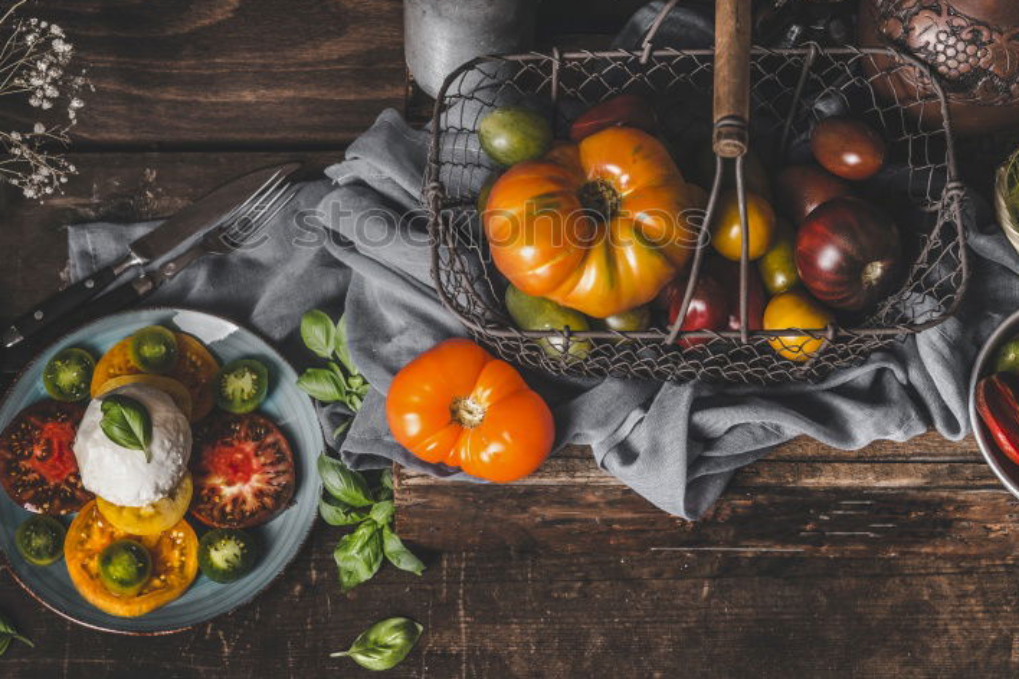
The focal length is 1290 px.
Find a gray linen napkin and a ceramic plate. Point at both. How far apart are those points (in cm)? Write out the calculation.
Gray linen napkin: pixel (616, 420), depth ~ 81.2 cm
Ceramic plate: pixel (202, 590), depth ~ 86.4 cm
Offset in the image plane ~ 29.8 cm
Depth offset = 86.4 - 81.2 = 5.2 cm
Distance = sqrt(offset in the image plane**2 + depth offset**2) = sqrt(29.8**2 + 5.2**2) = 30.3 cm
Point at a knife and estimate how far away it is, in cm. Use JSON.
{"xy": [146, 249], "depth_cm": 90.4}
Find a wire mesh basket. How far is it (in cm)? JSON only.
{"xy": [684, 130], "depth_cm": 82.9}
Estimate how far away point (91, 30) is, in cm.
95.9
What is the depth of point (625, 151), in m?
0.728
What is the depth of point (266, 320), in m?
0.912
